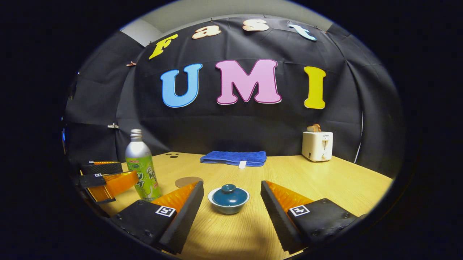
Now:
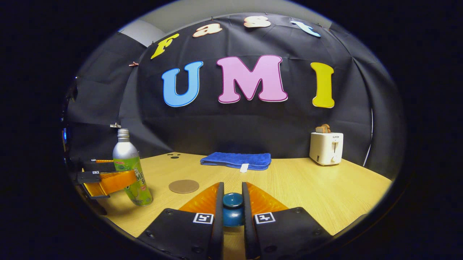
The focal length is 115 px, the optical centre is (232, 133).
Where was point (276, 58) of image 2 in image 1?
[272, 62]
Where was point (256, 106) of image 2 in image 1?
[252, 108]
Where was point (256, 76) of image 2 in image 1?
[252, 79]
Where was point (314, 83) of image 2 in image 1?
[306, 86]
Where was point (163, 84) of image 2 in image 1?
[162, 85]
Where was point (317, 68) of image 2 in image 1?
[310, 72]
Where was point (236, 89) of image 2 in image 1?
[233, 91]
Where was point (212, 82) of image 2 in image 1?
[211, 84]
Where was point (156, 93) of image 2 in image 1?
[155, 93]
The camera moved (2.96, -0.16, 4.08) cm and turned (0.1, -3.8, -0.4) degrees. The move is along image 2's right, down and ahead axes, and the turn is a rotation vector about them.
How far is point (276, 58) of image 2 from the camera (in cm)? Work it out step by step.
Match in image 1: (272, 62)
Lens distortion: too large to triangulate
Estimated depth ≈ 47.4 cm
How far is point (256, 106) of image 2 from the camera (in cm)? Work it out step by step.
Match in image 1: (252, 108)
Lens distortion: small
Corrected for the turn = (252, 108) rotated by (-0.1, 3.8, 0.4) degrees = (260, 108)
Shift in x = 260 − 256 = 4 px, too small to triangulate
Estimated depth ≈ 58.3 cm
